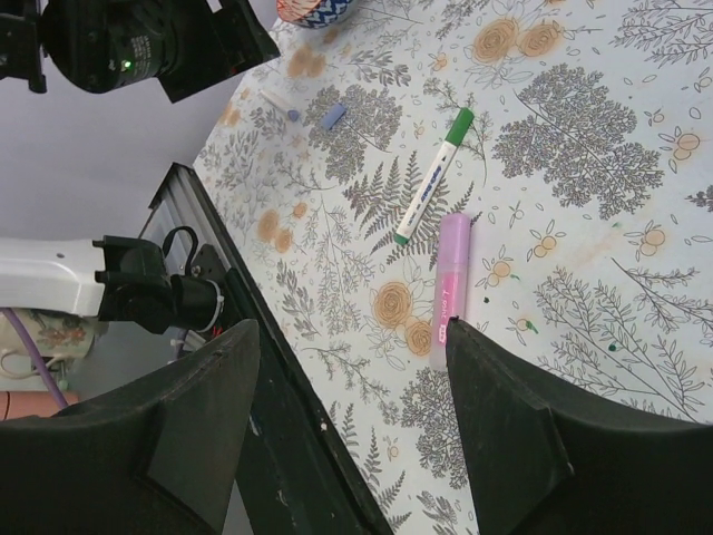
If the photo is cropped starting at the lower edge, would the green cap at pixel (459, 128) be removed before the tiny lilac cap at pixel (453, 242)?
no
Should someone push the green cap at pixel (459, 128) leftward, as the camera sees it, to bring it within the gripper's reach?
yes
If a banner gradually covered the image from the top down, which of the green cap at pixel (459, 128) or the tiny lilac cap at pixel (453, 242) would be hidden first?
the green cap
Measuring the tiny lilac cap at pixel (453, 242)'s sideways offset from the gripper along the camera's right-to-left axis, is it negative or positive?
negative
